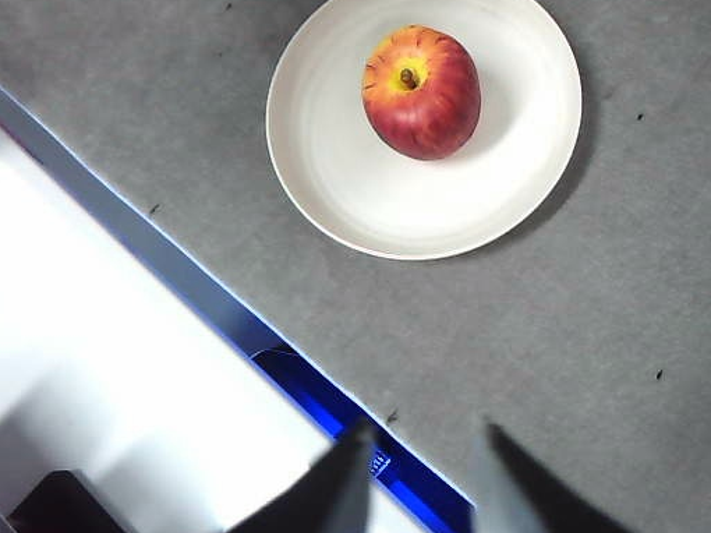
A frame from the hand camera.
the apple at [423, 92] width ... 2.7 inches
